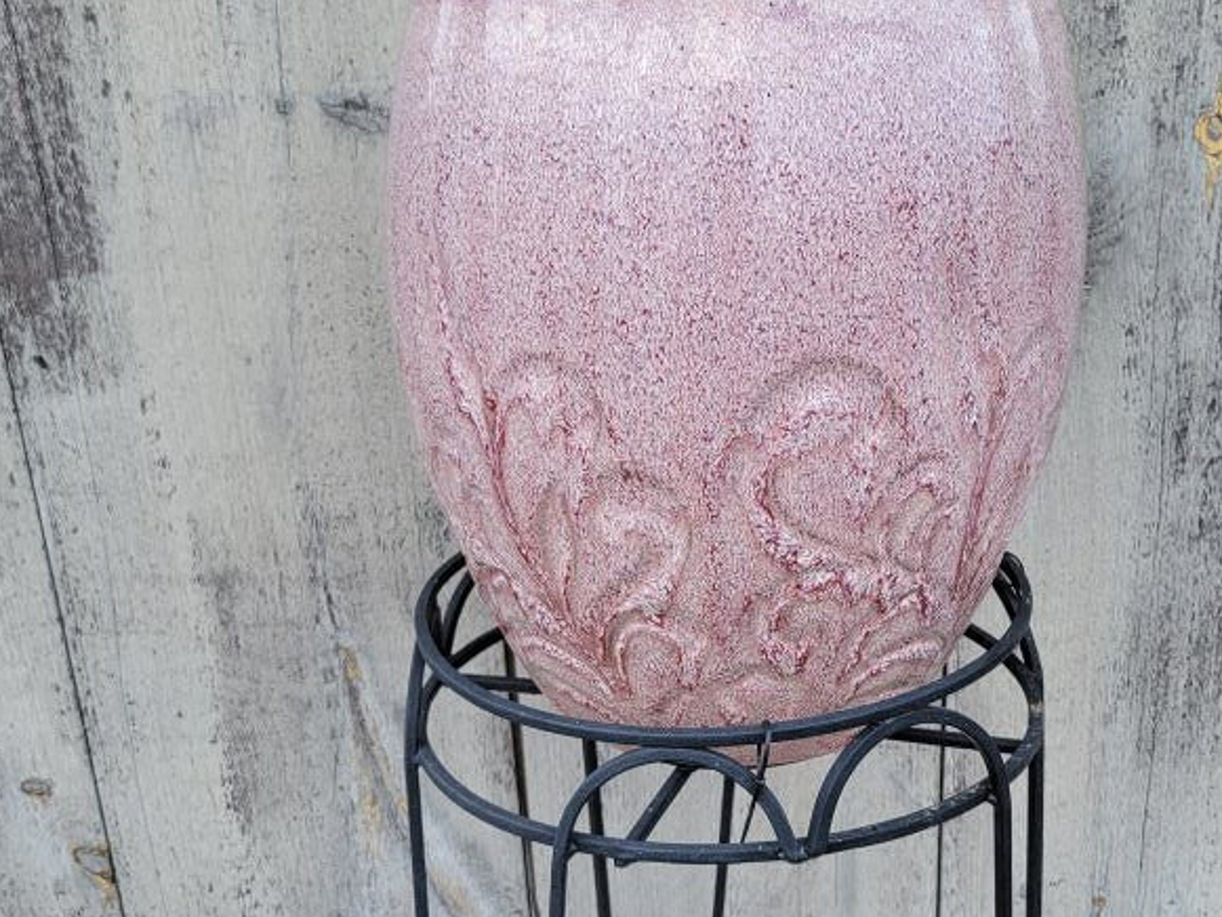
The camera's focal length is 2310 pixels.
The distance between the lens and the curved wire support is 82.3 cm.
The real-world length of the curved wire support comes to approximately 23.6 cm.
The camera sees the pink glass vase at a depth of 75.8 cm.
